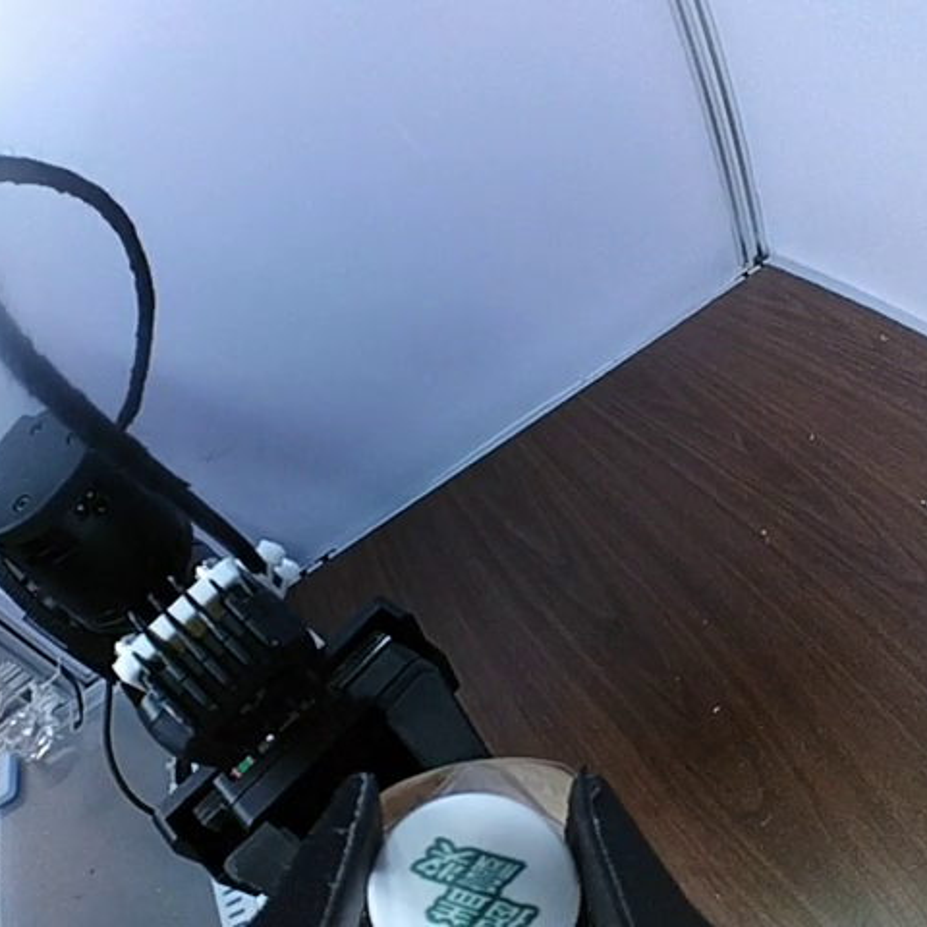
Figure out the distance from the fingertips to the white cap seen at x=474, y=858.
around 1.7 centimeters
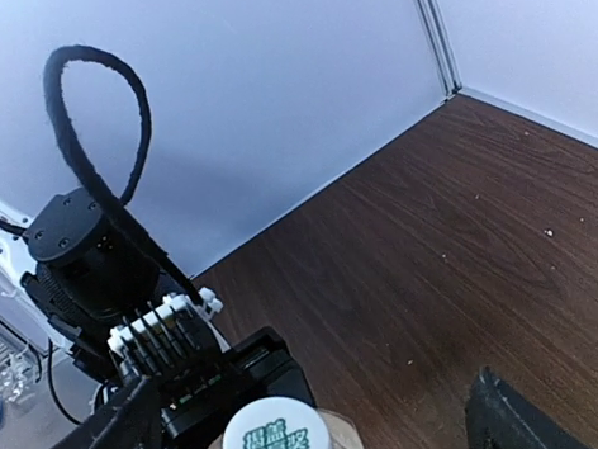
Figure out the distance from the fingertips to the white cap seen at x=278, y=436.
around 2.1 centimeters
